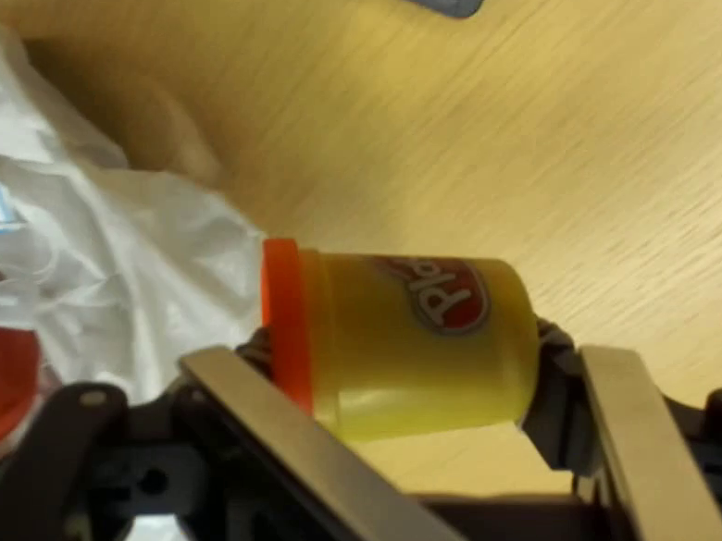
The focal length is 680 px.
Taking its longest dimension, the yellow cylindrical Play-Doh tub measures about 0.05 meters.
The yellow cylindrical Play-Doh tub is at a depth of 0.13 meters.
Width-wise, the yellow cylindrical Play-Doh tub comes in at 0.04 meters.
